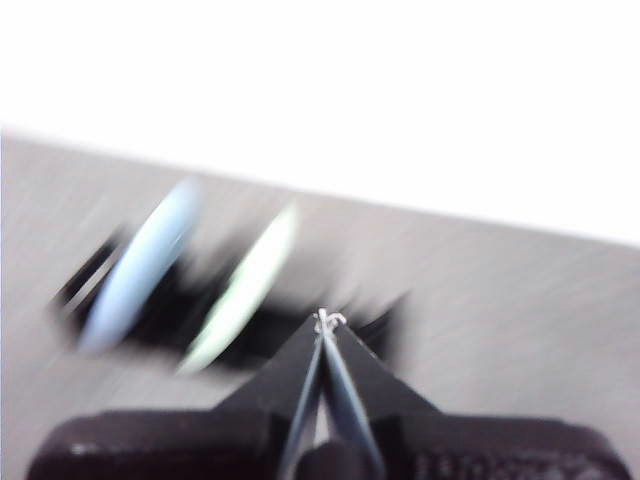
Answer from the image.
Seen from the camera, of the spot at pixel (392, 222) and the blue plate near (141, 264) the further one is the spot at pixel (392, 222).
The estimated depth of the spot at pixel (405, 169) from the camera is 30.5 in.
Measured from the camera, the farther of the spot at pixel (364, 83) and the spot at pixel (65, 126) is the spot at pixel (65, 126).
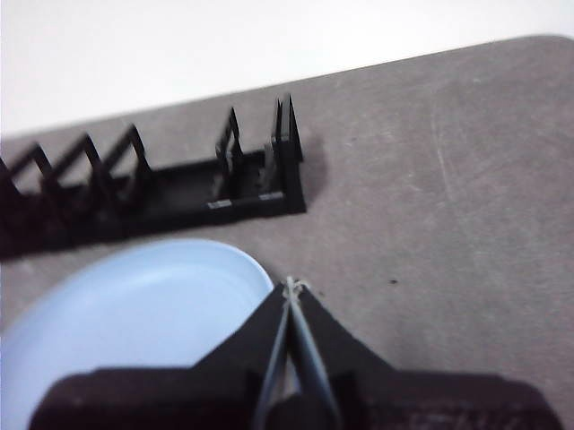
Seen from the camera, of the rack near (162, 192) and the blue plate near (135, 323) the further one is the rack.
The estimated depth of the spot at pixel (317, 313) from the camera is 4.1 in.
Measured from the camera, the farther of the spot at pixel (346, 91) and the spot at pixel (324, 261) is the spot at pixel (346, 91).
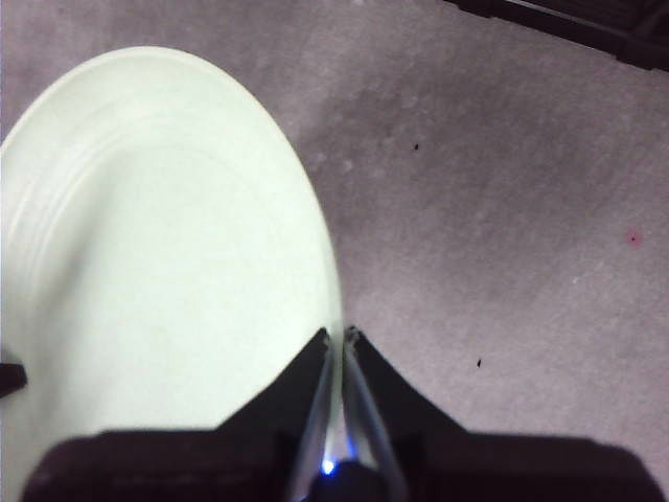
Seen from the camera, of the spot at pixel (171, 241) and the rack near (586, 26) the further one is the rack near (586, 26).
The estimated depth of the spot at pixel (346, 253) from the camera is 14.6 in.
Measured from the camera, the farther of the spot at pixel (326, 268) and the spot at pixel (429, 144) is the spot at pixel (429, 144).
